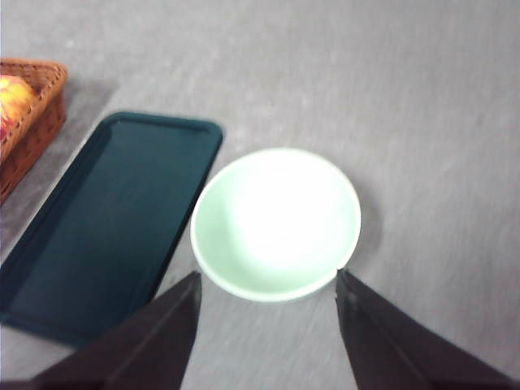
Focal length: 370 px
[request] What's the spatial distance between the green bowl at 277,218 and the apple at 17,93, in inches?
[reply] Roughly 12.6in
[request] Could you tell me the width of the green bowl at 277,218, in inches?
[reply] Roughly 5.3in
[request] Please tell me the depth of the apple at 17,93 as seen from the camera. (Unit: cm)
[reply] Roughly 40.8cm
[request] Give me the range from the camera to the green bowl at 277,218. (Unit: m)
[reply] Roughly 0.355m
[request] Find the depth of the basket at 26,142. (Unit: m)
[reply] Roughly 0.396m
